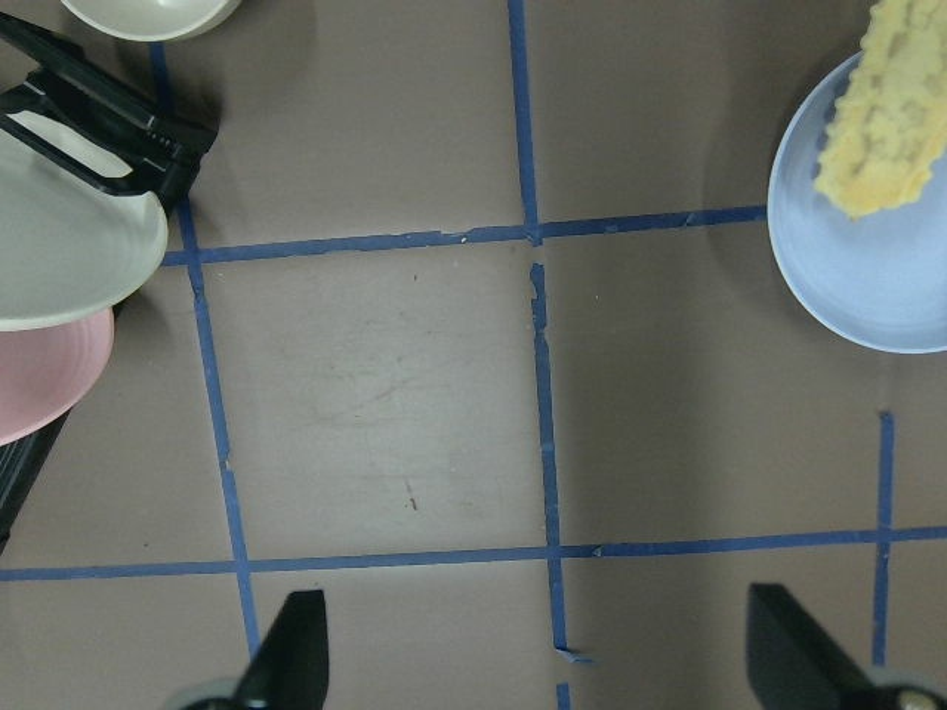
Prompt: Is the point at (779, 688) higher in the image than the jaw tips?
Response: No.

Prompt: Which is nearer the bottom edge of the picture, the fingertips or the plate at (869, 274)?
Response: The fingertips are closer to the bottom edge than the plate at (869, 274).

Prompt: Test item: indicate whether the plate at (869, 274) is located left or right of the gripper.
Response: Hmm, right.

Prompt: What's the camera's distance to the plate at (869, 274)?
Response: Depth: 18.1 in.

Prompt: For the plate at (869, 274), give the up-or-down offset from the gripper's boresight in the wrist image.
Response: Nudge it 3.1 in up.

